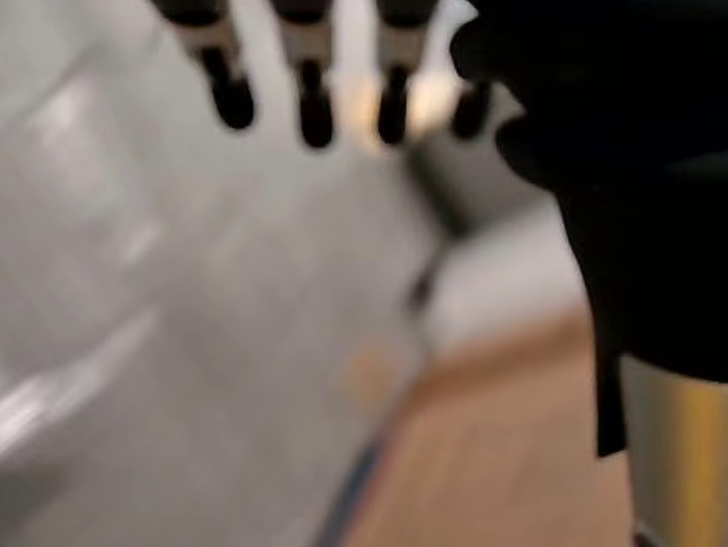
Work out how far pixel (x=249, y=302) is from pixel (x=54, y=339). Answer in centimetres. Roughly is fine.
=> Straight-line distance, pixel (x=249, y=302) to pixel (x=54, y=339): 35 centimetres.
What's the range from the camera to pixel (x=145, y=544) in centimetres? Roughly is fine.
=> The distance between the lens and pixel (x=145, y=544) is 59 centimetres.
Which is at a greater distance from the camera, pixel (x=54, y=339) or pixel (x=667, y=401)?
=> Between pixel (x=54, y=339) and pixel (x=667, y=401), the object deeper in the scene is pixel (x=54, y=339).
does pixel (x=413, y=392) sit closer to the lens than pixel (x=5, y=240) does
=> No.
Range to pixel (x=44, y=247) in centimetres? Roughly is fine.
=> The range from the camera to pixel (x=44, y=247) is 62 centimetres.
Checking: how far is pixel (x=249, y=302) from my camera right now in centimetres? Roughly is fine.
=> The distance from the camera to pixel (x=249, y=302) is 89 centimetres.
